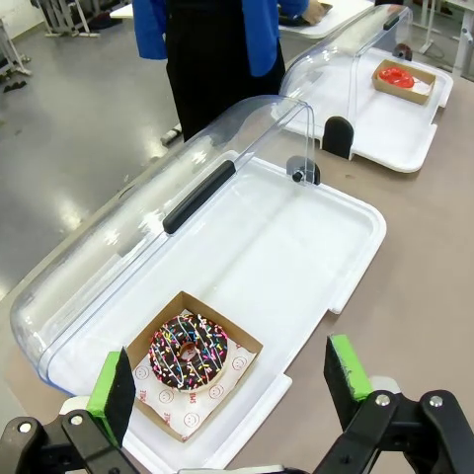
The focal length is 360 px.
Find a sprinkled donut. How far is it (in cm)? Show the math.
Position in the image: (190, 346)
Edges: (170, 386), (204, 318)
Size in the image = sqrt((204 - 170)^2 + (386 - 318)^2) = 76 px
Physical size: about 8.9 cm
Depth = focal length * physical size / size in the image = 360 * 8.9 / 76 = 42.2 cm
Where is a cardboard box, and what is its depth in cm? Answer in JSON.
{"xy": [407, 94], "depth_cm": 66.4}
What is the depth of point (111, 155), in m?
2.215
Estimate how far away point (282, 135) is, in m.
0.475
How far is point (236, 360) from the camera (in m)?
0.403
